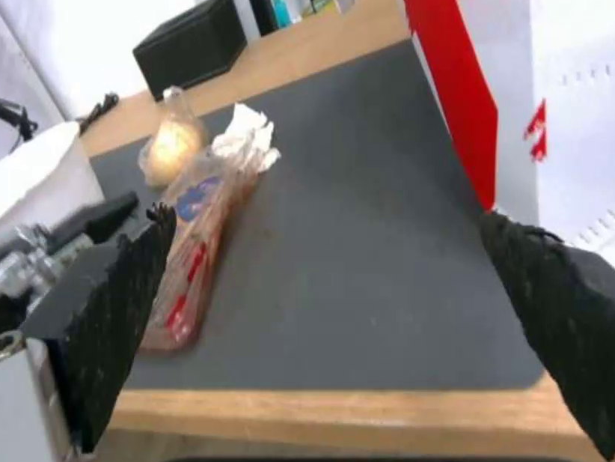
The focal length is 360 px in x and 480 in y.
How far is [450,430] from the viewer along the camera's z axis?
20.4cm

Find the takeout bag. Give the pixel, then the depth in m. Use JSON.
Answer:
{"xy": [505, 62], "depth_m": 0.171}

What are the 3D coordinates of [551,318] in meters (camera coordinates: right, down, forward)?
(0.061, 0.016, 0.092)

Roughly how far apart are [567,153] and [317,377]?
17.2cm

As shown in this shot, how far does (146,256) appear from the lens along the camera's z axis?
0.345ft

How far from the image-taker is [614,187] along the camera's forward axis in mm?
181

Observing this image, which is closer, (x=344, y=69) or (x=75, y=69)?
(x=344, y=69)

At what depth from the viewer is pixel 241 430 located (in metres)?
0.26

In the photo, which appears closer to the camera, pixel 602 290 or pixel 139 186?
pixel 602 290

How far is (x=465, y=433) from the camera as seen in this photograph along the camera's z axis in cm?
20.2

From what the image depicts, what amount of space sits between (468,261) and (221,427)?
0.20 m

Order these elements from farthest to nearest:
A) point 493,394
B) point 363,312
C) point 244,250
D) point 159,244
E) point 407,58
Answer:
point 407,58 → point 244,250 → point 363,312 → point 493,394 → point 159,244

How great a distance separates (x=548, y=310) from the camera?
0.306 feet

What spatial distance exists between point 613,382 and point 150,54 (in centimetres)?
84.8

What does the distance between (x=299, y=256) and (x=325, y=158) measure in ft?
0.37

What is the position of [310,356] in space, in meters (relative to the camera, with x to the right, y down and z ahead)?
(0.002, 0.066, 0.259)

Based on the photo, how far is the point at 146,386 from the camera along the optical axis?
0.982 ft

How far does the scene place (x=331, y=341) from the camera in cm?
26.0
